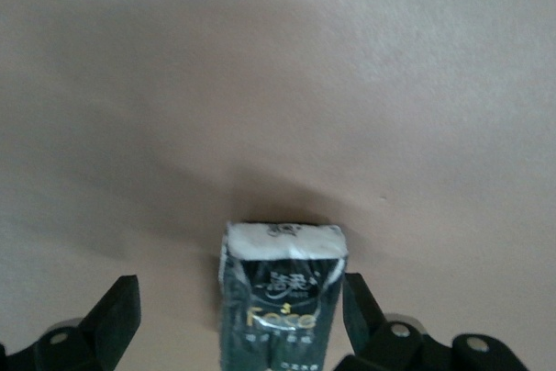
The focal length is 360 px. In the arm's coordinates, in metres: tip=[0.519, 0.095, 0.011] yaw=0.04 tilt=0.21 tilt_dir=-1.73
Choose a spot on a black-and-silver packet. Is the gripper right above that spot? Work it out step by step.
Black-and-silver packet: pixel (283, 297)
Going straight down, the gripper lands at: (241, 281)
Error right in the image ≈ 0.019 m
Error up in the image ≈ 0.005 m (measured in the arm's xy plane; from this camera angle, the point appears below the landing spot)
Image right, in the arm's axes = (cos(yaw), sin(yaw)) = (cos(0.04), sin(0.04)) = (0.999, 0.040)
Image up, in the arm's axes = (-sin(yaw), cos(yaw)) = (-0.040, 0.999)
Move = error right * image right + error up * image up = 0.019 * (0.999, 0.040) + 0.005 * (-0.040, 0.999) = (0.019, 0.006) m
Goal = tip + move = (0.519, 0.095) + (0.019, 0.006) = (0.538, 0.101) m
Length of the move = sqrt(0.019^2 + 0.006^2) = 0.01992 m
Lined up (within 0.02 m)? 0.01992 < 0.02, so yes
